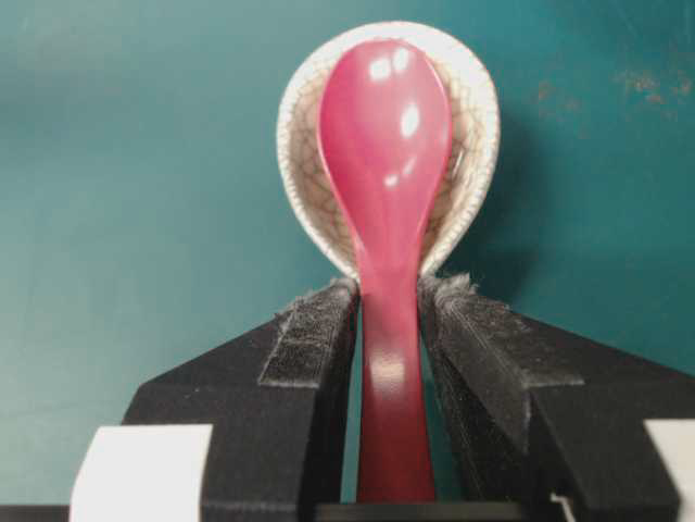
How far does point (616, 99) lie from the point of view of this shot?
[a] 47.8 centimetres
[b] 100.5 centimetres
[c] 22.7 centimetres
c

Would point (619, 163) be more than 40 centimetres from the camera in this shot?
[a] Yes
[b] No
b

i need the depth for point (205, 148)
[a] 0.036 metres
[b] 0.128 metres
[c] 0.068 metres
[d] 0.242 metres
d

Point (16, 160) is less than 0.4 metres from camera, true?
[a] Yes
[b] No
a

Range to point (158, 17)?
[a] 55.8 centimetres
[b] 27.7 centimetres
b

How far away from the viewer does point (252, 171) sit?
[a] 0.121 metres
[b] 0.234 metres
b

